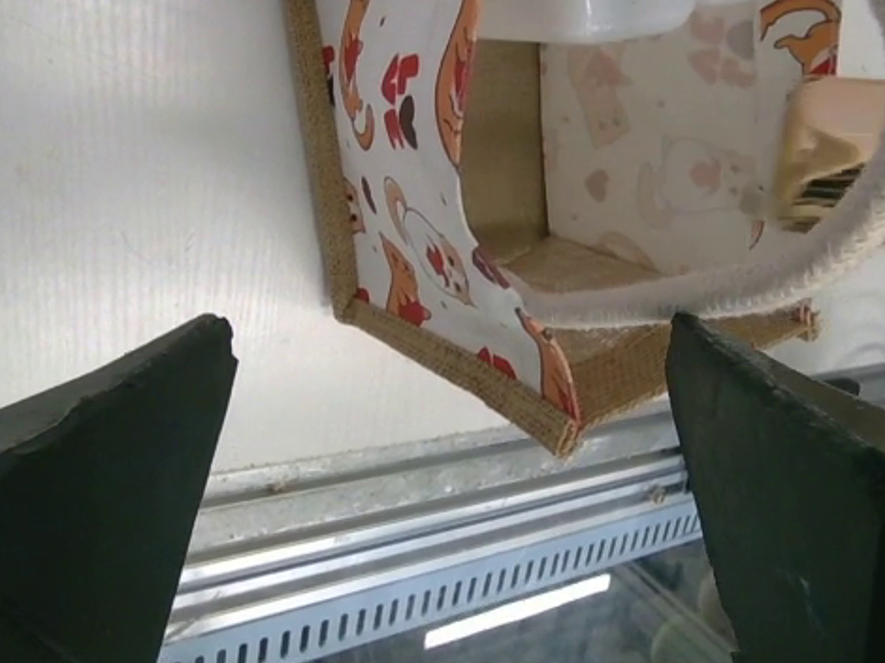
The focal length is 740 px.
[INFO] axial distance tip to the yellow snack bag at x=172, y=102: Not in this picture
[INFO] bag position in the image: x=392, y=117
